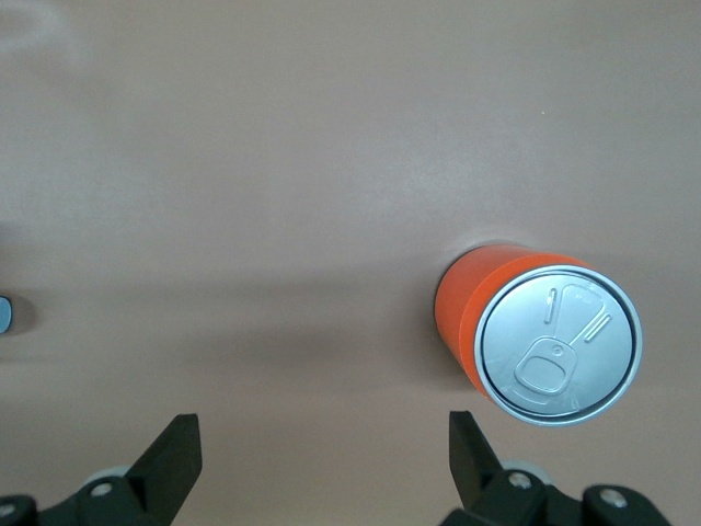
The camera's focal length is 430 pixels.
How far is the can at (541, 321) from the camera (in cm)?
42.7
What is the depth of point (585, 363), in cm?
41.9
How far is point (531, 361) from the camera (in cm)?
42.2
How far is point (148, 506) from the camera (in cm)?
9.0
